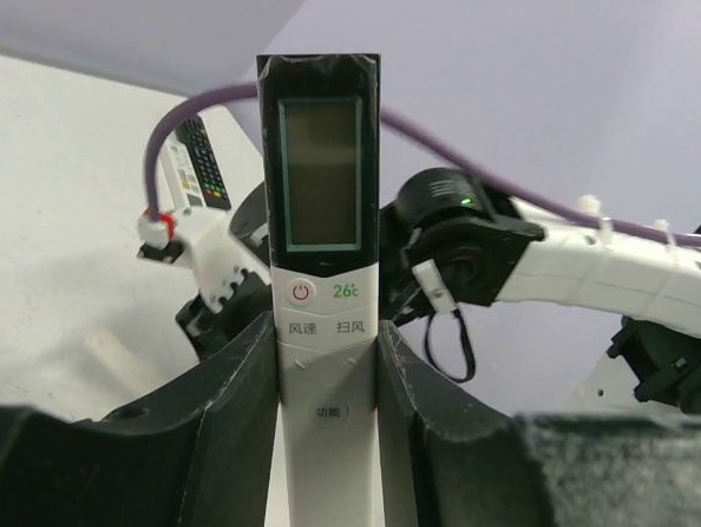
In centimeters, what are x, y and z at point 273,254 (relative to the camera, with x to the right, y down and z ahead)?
(-2.0, -0.2, 12.3)

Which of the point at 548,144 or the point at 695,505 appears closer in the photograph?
the point at 695,505

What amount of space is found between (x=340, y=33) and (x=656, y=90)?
19.88 inches

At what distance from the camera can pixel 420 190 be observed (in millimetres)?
285

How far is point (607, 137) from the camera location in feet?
2.298

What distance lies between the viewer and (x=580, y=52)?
2.282 ft

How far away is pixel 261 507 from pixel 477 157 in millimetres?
732

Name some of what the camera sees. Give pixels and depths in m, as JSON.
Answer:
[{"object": "remote control", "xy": [328, 280], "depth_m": 0.124}]

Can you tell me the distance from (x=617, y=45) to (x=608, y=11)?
0.050 metres

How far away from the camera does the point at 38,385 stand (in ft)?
1.092

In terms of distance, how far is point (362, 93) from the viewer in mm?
110

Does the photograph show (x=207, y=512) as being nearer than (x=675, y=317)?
Yes

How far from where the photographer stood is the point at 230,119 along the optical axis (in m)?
0.869

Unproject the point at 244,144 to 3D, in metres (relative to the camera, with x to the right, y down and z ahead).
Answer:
(-0.193, -0.217, 0.850)

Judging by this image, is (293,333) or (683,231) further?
(683,231)

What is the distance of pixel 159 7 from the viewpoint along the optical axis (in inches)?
25.37

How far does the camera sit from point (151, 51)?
0.703 m

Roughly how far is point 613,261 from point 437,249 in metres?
0.115
